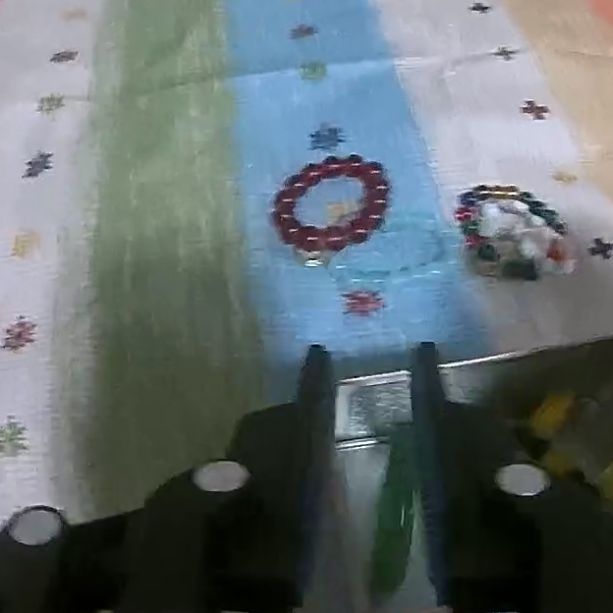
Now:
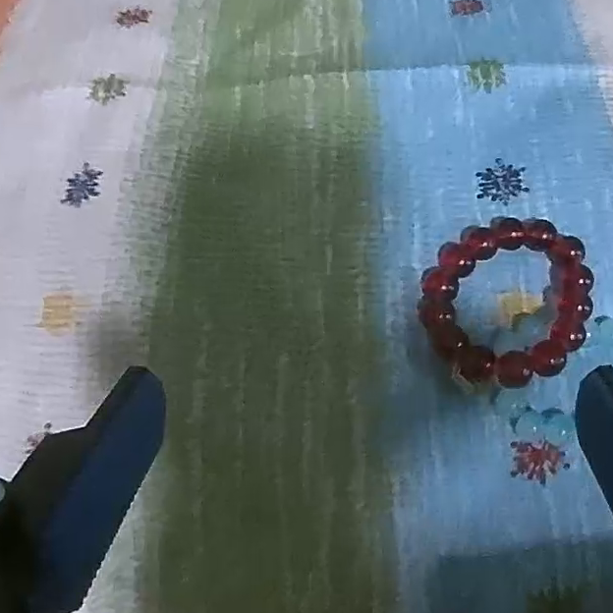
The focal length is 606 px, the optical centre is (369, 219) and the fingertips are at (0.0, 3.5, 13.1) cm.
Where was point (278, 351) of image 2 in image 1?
[178, 249]
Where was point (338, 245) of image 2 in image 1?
[215, 184]
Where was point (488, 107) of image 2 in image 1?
[316, 92]
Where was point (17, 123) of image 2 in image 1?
out of view
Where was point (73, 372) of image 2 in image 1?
[38, 280]
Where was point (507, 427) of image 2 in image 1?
[338, 284]
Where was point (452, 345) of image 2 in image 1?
[295, 236]
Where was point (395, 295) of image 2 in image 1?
[255, 210]
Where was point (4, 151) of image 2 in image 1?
out of view
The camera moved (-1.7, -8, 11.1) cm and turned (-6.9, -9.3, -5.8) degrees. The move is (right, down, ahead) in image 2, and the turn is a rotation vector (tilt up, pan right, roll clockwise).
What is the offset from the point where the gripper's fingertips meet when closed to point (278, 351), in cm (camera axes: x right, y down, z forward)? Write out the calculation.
Match in image 1: (178, 249)
Lens distortion: small
Corrected for the turn = (178, 249) rotated by (6.9, 9.3, 5.8) degrees = (283, 162)
Disparity in y = 162 − 351 = -189 px
Pixels from centre = 162 − 219 = -57 px
Depth = (focal length × move down − pixels from centre × move ahead) / disparity = (606 × (-8) − (-57) × 11.1) / (-189) = (-4848 − (-632.7)) / (-189) = -4215.3 / (-189) = 22.3 cm
Right of the camera ≈ -3.4 cm
Down from the camera ≈ 5.0 cm
From the fingertips = (right, down, depth) − fingertips = (-3.4, 5.0, 22.3) − (0.0, 3.5, 13.1) = (-3.4, 1.5, 9.2) cm
Between the fingers? no
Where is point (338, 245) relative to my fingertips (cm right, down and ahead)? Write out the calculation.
Match in image 1: (215, 184)
Lens distortion: small
Corrected for the turn = (215, 184) rotated by (6.9, 9.3, 5.8) degrees = (323, 101)
Disparity in y = 101 − 245 = -144 px
Pixels from centre = 101 − 219 = -118 px
Depth = (focal length × move down − pixels from centre × move ahead) / disparity = (606 × (-8) − (-118) × 11.1) / (-144) = (-4848 − (-1309.8)) / (-144) = -3538.2 / (-144) = 24.6 cm
Right of the camera = (x − centre x) × depth / focal length = (338 − 369) × 24.6 / 606 = -1.3 cm
Down from the camera = (y − centre y) × depth / focal length = (245 − 219) × 24.6 / 606 = 1.1 cm
From the fingertips = (right, down, depth) − fingertips = (-1.3, 1.1, 24.6) − (0.0, 3.5, 13.1) = (-1.3, -2.4, 11.5) cm
Between the fingers? no
